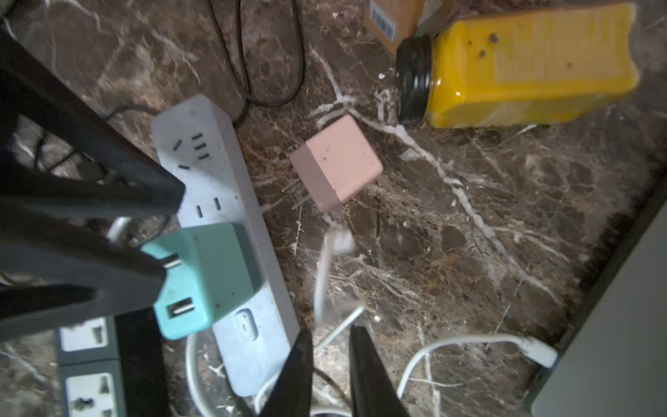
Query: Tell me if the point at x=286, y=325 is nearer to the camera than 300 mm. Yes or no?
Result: Yes.
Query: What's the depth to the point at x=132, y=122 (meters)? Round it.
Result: 0.19 m.
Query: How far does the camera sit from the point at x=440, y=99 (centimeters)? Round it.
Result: 12 cm.
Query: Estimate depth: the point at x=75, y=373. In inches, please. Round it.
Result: 6 in.
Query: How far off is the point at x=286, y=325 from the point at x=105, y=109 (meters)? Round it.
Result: 0.22 m.
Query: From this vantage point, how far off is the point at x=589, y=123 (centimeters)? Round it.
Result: 15 cm.
